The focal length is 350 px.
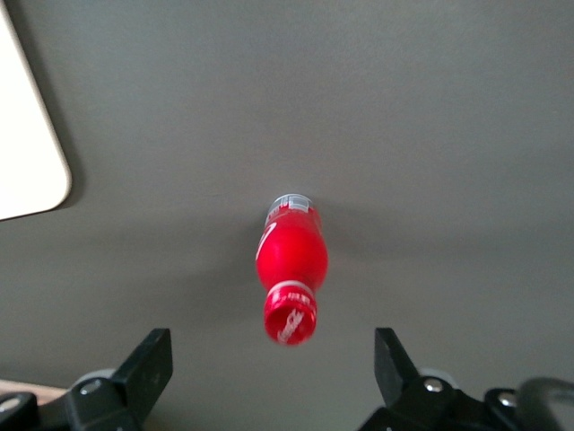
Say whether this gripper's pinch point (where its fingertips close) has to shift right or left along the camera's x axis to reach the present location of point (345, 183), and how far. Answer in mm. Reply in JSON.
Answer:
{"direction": "right", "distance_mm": 62}

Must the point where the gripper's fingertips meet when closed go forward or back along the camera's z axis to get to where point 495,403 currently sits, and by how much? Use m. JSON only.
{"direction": "back", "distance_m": 0.068}

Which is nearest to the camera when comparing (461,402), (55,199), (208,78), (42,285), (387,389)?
(461,402)

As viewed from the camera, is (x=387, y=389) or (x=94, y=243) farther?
(x=94, y=243)

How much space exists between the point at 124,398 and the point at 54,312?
1.111 feet

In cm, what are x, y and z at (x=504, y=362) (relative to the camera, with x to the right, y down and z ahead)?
(24.2, 16.6, 38.8)

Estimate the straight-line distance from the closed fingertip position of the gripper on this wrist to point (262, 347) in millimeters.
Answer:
250

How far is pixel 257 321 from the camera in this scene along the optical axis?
37.6 cm

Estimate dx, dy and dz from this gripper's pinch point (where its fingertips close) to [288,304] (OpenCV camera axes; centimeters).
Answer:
(0.8, -1.0, 1.3)

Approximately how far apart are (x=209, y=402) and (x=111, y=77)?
36.6 cm

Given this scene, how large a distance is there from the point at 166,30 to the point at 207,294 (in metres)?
0.254

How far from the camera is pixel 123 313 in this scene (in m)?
0.372

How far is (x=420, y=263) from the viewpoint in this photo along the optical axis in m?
0.355

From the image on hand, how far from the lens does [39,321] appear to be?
1.227 ft

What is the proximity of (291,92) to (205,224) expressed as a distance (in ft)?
0.492

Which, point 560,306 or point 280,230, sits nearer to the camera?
point 280,230

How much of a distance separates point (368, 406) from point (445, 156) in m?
0.298

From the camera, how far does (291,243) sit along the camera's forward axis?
21.7 cm

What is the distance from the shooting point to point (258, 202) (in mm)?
337

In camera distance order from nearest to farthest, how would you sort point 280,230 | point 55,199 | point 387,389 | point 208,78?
1. point 387,389
2. point 280,230
3. point 208,78
4. point 55,199

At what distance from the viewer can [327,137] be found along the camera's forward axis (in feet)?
1.049

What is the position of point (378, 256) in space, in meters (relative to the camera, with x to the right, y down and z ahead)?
(0.089, 0.041, 0.352)

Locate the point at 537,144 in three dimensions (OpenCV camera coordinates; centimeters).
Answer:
(23.1, -6.7, 32.0)

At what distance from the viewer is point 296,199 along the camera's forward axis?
31.7 cm

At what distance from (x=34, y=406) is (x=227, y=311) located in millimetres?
276

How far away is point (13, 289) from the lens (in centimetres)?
36.2
